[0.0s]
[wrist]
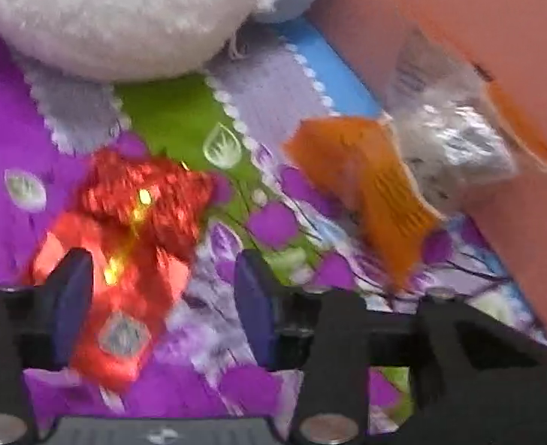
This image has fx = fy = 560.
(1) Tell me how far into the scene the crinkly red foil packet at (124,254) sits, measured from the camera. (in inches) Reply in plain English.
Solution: Somewhere near 8.5 inches.
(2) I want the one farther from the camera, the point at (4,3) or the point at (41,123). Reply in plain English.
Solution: That's the point at (41,123).
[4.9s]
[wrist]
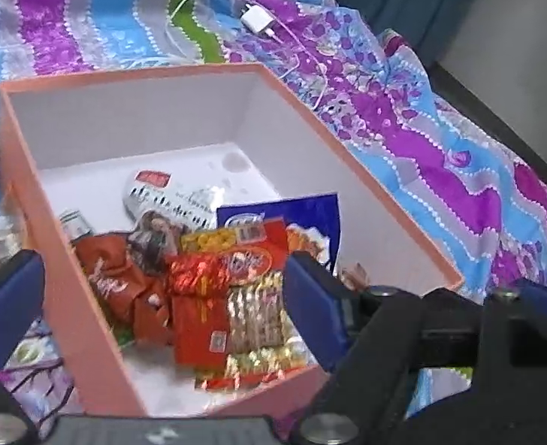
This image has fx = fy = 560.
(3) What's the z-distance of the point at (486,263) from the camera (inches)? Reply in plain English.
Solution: I'd say 26.0 inches.
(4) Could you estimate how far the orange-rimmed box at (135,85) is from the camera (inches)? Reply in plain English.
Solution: Depth: 21.8 inches.
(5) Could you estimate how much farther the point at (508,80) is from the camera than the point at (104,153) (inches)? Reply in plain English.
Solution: Close to 67.7 inches.
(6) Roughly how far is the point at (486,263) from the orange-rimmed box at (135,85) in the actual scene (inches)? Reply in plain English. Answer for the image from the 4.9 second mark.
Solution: Straight line: 18.2 inches.
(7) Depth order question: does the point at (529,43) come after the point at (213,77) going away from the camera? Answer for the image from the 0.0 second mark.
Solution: No.
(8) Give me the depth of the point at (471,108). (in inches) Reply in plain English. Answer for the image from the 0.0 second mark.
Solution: Roughly 8.7 inches.
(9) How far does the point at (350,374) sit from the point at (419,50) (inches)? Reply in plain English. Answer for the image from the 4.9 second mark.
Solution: It's about 104.5 inches.
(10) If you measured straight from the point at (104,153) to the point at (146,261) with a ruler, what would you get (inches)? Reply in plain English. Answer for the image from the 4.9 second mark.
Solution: I'd say 7.0 inches.
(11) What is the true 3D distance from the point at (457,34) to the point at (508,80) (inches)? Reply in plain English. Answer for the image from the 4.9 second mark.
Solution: Around 12.9 inches.
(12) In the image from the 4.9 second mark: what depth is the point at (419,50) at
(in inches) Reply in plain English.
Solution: I'd estimate 99.0 inches.
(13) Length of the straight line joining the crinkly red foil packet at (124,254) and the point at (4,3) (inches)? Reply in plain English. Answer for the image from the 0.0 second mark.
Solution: The distance is about 4.5 inches.
